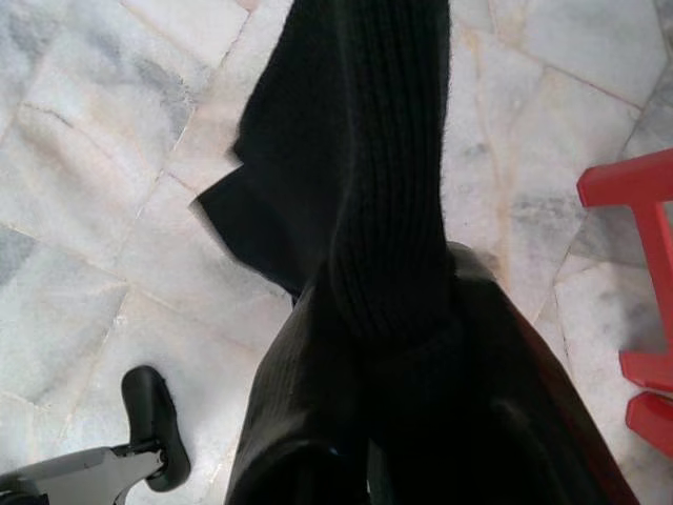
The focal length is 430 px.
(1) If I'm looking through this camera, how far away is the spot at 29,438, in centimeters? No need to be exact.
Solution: 69
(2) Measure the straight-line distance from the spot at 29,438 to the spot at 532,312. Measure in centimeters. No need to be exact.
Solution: 84
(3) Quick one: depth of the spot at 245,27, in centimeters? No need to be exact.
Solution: 70
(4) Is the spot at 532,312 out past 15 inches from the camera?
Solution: Yes
